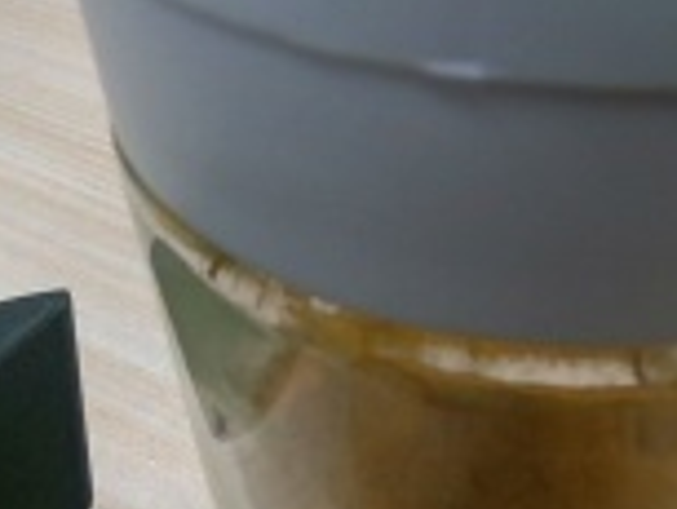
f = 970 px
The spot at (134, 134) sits 7 centimeters from the camera.
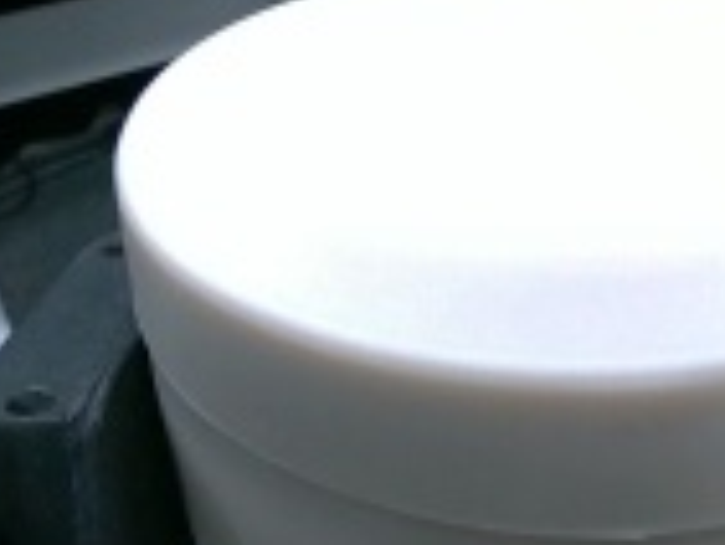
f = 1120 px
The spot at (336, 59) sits 8 centimeters from the camera.
